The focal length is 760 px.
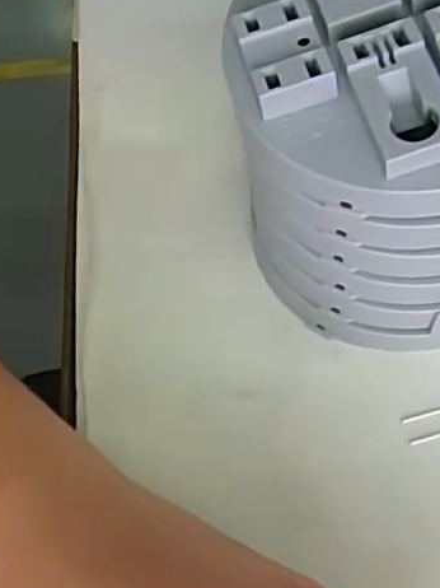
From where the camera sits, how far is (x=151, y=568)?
177 millimetres

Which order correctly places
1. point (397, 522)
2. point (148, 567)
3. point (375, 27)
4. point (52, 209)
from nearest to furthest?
1. point (148, 567)
2. point (375, 27)
3. point (397, 522)
4. point (52, 209)

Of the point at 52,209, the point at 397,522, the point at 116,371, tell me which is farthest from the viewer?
the point at 52,209

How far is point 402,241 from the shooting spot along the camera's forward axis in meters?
0.208

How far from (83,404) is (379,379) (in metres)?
0.099

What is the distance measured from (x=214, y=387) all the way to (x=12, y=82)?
121.0 centimetres

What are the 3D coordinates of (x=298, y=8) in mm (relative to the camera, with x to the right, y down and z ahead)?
(21, -77, 204)

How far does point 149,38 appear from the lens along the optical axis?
0.338 m

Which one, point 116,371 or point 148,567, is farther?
point 116,371

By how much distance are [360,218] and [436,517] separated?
0.099 metres

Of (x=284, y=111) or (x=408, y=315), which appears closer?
(x=284, y=111)

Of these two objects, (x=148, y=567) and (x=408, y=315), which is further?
(x=408, y=315)

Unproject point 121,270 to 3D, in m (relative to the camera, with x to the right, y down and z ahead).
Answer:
(-0.036, -0.009, 0.281)

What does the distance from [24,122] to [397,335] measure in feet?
3.875

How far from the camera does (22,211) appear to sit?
138.0 cm

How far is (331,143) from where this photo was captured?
0.666ft

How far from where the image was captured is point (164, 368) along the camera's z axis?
0.865ft

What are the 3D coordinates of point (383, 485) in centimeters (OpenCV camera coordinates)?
(5.2, 6.1, 24.0)

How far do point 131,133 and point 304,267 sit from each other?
109mm

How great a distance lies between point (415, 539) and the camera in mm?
231

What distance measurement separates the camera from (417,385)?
9.93 inches

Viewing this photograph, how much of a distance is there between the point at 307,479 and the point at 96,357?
0.083 metres

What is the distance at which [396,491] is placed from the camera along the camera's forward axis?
9.38 inches
